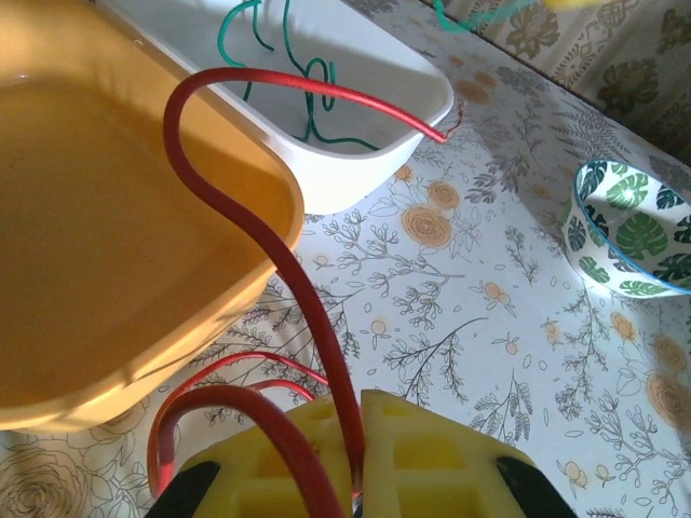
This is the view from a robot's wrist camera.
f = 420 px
> I'd like the distance from the camera to the orange tub at [141, 368]. [cm]
13.7
> I'd like the distance from the camera to the white tub at [356, 178]. [cm]
24.5
> I'd like the distance from the camera to pixel [427, 37]. [cm]
48.8
> I'd like the distance from the camera to pixel [543, 226]. [cm]
34.7
> I'd like the distance from the camera to pixel [261, 466]. [cm]
6.5
